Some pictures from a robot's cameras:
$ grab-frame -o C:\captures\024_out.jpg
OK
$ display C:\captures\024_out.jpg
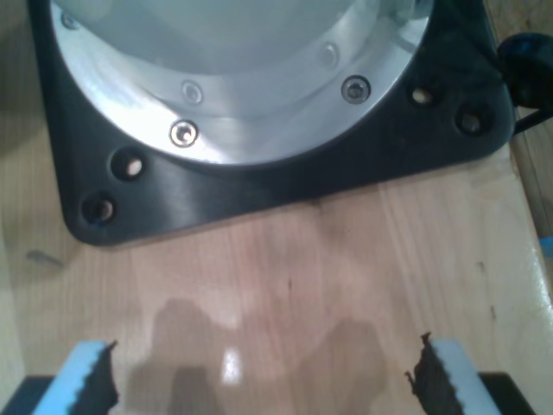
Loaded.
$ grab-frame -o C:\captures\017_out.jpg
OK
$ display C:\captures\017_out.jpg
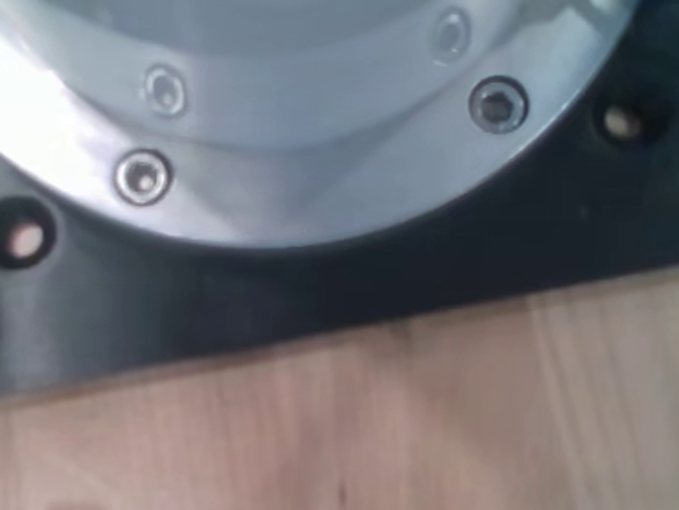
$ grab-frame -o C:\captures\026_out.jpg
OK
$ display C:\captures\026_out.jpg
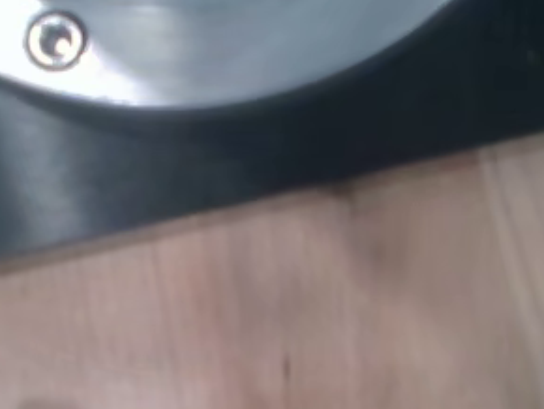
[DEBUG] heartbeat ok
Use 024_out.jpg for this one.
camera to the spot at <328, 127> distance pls Around 0.152 m.
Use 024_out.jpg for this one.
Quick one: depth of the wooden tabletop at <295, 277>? Roughly 0.169 m from the viewpoint.
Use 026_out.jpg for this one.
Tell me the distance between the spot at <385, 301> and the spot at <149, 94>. About 0.046 m.
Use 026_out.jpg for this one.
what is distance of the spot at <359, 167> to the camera Maybe 0.167 m.
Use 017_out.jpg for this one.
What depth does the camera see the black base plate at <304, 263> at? I'd say 0.165 m.
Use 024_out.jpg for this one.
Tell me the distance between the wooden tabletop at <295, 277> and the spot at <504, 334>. Around 0.066 m, point to point.
